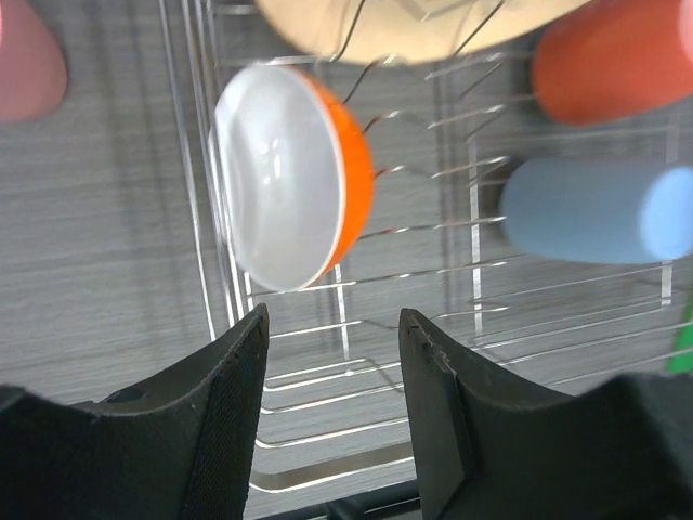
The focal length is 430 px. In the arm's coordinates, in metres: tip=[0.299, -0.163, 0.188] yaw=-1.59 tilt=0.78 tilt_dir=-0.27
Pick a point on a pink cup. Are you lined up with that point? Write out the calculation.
Pink cup: pixel (33, 64)
Going straight down, the gripper lands at: (308, 283)
Offset right in the image ≈ -0.123 m
Offset up in the image ≈ 0.104 m
Image right, in the arm's axes = (cos(yaw), sin(yaw)) = (cos(-1.59), sin(-1.59)) = (-0.019, -1.000)
Image up, in the arm's axes = (-sin(yaw), cos(yaw)) = (1.000, -0.019)
Move = offset right * image right + offset up * image up = -0.123 * (-0.019, -1.000) + 0.104 * (1.000, -0.019) = (0.106, 0.121) m
Target = tip + move = (0.299, -0.163) + (0.106, 0.121) = (0.405, -0.042) m
Distance to move = sqrt(0.106^2 + 0.121^2) = 0.161 m
Lined up (within 0.02 m)? 0.161 >= 0.02, so no
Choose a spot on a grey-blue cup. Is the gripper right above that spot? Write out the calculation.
Grey-blue cup: pixel (576, 210)
Going straight down, the gripper lands at: (308, 283)
Offset right in the image ≈ 0.166 m
Offset up in the image ≈ 0.035 m
Image right, in the arm's axes = (cos(yaw), sin(yaw)) = (cos(-1.59), sin(-1.59)) = (-0.019, -1.000)
Image up, in the arm's axes = (-sin(yaw), cos(yaw)) = (1.000, -0.019)
Move = offset right * image right + offset up * image up = 0.166 * (-0.019, -1.000) + 0.035 * (1.000, -0.019) = (0.032, -0.167) m
Target = tip + move = (0.299, -0.163) + (0.032, -0.167) = (0.331, -0.330) m
Distance to move = sqrt(0.032^2 + (-0.167)^2) = 0.170 m
Lined up (within 0.02 m)? 0.170 >= 0.02, so no
